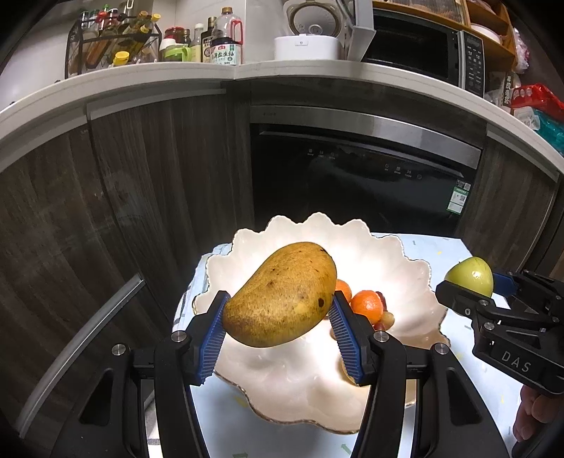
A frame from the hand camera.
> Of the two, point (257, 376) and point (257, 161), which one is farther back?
Point (257, 161) is more distant.
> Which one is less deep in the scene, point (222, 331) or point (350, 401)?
Point (222, 331).
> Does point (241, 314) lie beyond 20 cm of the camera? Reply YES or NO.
NO
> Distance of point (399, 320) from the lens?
Point (399, 320) sits about 23.5 cm away.
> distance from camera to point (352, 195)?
I'd say 51.5 cm.
